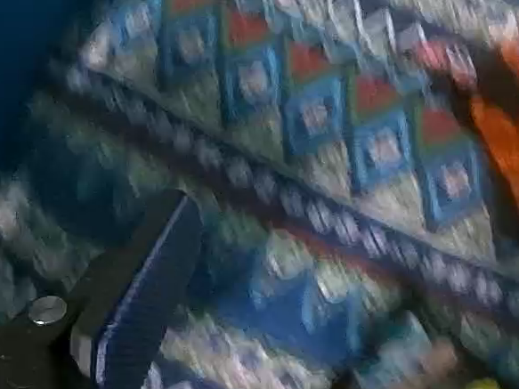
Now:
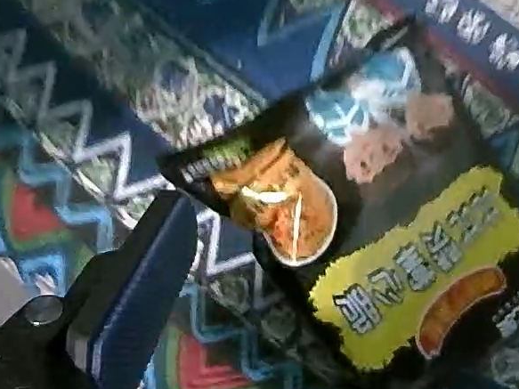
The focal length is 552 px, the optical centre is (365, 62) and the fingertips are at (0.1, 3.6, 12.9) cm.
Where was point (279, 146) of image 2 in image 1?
out of view
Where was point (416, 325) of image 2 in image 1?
out of view
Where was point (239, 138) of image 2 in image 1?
out of view
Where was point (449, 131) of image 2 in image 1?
[454, 367]
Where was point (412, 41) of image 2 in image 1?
[417, 306]
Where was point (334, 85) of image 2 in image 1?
[370, 354]
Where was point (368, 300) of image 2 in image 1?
out of view
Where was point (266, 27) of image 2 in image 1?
[310, 318]
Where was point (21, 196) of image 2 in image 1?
out of view
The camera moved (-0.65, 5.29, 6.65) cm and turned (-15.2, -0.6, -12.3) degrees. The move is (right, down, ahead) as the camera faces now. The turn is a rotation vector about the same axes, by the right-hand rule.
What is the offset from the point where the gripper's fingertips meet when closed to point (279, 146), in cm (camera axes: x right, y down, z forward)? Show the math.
Same point in image 1: out of view, so can't triangulate
Depth ~ 13.9 cm
Right of the camera = (x - centre x) * depth / focal length = (279 - 365) * 13.9 / 552 = -2.2 cm
Down from the camera = (y - centre y) * depth / focal length = (146 - 62) * 13.9 / 552 = 2.1 cm
Offset = (right, down, depth) - fingertips = (-2.2, 2.1, 13.9) - (0.1, 3.6, 12.9) = (-2.3, -1.5, 1.0) cm
Between the fingers? maybe
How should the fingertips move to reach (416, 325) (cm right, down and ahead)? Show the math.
Same point in image 1: out of view, so can't triangulate
Depth ~ 12.9 cm
Right of the camera ~ 1.3 cm
Down from the camera ~ 6.7 cm
Offset = (right, down, depth) - fingertips = (1.3, 6.7, 12.9) - (0.1, 3.6, 12.9) = (1.2, 3.1, 0.0) cm
Between the fingers? no
